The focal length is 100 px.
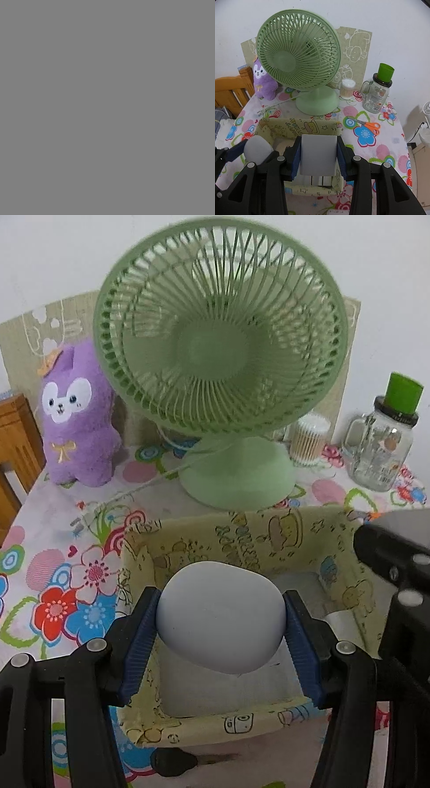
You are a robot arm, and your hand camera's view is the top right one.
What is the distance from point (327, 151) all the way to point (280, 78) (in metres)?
0.22

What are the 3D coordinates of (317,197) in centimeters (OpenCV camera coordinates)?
(-1.0, 22.1, 17.7)

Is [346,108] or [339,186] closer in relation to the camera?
[339,186]

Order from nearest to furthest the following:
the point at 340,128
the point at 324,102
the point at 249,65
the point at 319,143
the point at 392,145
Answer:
1. the point at 319,143
2. the point at 340,128
3. the point at 392,145
4. the point at 324,102
5. the point at 249,65

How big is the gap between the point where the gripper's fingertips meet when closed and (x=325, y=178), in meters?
0.12

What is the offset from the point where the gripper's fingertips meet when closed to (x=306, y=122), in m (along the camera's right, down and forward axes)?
(-0.033, -0.011, 0.099)

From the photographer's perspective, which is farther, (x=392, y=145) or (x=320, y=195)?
(x=392, y=145)

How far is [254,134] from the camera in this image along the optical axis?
193mm

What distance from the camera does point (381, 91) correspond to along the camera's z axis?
0.30 meters

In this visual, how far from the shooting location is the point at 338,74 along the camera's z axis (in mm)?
443

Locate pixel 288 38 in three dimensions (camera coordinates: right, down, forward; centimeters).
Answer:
(-6.1, -13.1, 15.1)

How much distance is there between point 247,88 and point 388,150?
2.443 feet

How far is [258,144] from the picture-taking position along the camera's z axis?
0.12 m

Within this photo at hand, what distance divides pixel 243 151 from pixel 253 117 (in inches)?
11.43

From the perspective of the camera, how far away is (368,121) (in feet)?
1.14

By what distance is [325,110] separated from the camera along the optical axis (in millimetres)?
370

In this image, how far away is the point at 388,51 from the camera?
0.32 m

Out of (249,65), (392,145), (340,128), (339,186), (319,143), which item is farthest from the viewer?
(249,65)

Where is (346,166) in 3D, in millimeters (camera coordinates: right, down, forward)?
(20, 46, 69)

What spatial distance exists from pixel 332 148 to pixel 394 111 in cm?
41.9

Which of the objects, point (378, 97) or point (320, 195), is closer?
point (320, 195)

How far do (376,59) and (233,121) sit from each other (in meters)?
0.82

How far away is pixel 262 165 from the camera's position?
66mm

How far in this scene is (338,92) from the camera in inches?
18.10

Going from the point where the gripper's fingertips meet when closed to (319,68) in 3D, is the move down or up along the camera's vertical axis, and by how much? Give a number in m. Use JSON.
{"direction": "up", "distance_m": 0.124}

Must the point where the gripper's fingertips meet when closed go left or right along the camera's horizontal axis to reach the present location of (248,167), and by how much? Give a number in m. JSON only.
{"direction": "left", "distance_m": 0.055}

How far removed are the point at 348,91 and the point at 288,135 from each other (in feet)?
0.92
